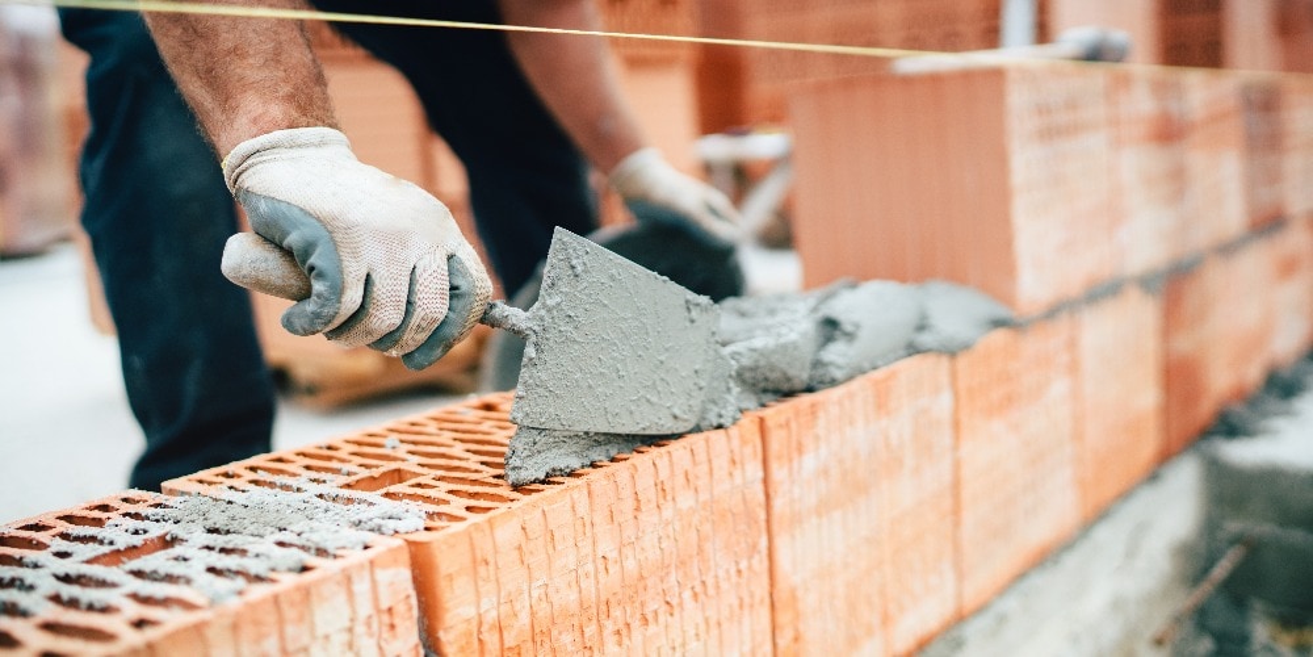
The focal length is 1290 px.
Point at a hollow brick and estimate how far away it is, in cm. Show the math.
Pixel: (1014, 455)
Endpoints: (980, 607), (1027, 326)
Apparent size = sqrt((1027 - 980)^2 + (607 - 326)^2) = 285 px
Actual size ≈ 23.6 cm
Depth = focal length * actual size / apparent size = 1290 * 23.6 / 285 = 106.8 cm
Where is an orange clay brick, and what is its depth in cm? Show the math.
Pixel: (960, 180)
Endpoints: (800, 175), (1110, 185)
Apparent size = sqrt((1110 - 800)^2 + (185 - 175)^2) = 310 px
Actual size ≈ 27.3 cm
Depth = focal length * actual size / apparent size = 1290 * 27.3 / 310 = 113.6 cm
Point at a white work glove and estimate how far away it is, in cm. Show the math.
Pixel: (360, 246)
Endpoints: (242, 143), (465, 335)
Apparent size = sqrt((465 - 242)^2 + (335 - 143)^2) = 294 px
Actual size ≈ 15.9 cm
Depth = focal length * actual size / apparent size = 1290 * 15.9 / 294 = 69.8 cm
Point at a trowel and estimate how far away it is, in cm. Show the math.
Pixel: (577, 354)
Endpoints: (226, 263), (726, 393)
Apparent size = sqrt((726 - 226)^2 + (393 - 263)^2) = 517 px
Actual size ≈ 29.9 cm
Depth = focal length * actual size / apparent size = 1290 * 29.9 / 517 = 74.6 cm
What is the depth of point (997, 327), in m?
1.058
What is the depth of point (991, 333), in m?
1.047
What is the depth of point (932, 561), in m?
0.966
